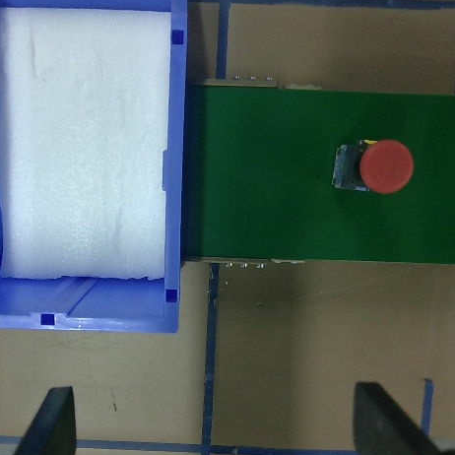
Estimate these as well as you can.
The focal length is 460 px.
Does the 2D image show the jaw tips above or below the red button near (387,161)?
below

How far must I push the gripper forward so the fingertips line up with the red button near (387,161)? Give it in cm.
19 centimeters

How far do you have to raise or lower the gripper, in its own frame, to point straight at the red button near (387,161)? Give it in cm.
up 9 centimeters

